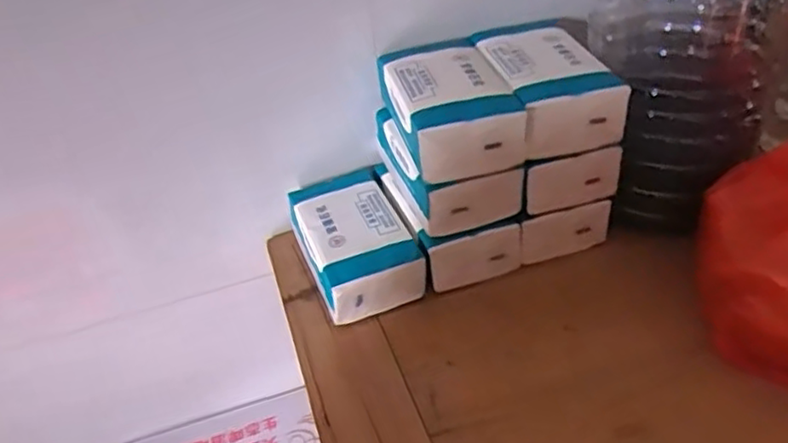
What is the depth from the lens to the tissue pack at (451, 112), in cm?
61.0
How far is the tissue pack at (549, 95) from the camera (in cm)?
62.5
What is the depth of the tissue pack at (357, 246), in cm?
66.2
